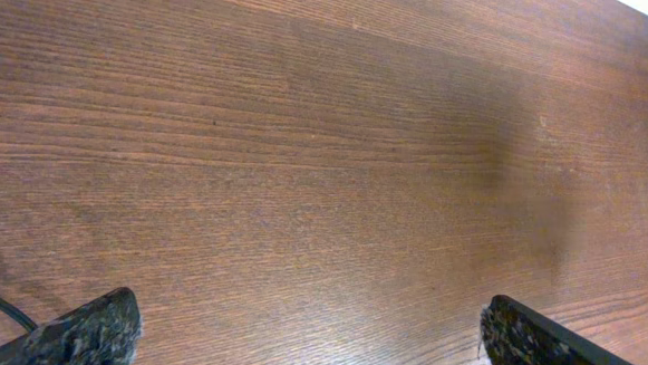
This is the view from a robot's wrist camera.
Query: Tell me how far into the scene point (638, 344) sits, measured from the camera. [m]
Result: It's 0.41m away.
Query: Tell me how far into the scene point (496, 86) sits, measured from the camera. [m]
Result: It's 0.35m away.
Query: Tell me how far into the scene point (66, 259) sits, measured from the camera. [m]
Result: It's 0.17m away.
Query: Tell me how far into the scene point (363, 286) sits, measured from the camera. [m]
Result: It's 0.24m away.
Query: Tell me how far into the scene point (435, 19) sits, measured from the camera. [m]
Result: It's 0.32m away.
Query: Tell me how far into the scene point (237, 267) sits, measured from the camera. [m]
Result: It's 0.20m away.
